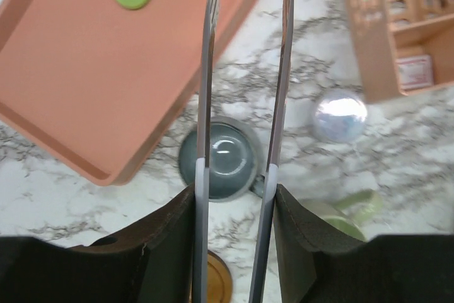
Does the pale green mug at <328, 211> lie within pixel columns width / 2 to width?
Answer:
Yes.
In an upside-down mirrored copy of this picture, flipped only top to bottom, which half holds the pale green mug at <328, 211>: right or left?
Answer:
Right.
